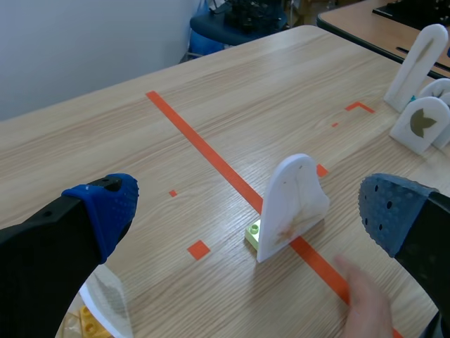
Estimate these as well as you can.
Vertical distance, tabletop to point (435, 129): 4.9 cm
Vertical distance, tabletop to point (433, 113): 6.8 cm
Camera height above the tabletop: 30.6 cm
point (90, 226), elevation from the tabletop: 22.6 cm
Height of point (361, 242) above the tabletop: 0.0 cm
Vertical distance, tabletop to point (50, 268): 23.4 cm
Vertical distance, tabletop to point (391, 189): 23.6 cm
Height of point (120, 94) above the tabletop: 0.0 cm
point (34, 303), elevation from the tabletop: 23.4 cm
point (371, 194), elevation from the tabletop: 22.6 cm
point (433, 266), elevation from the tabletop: 23.2 cm
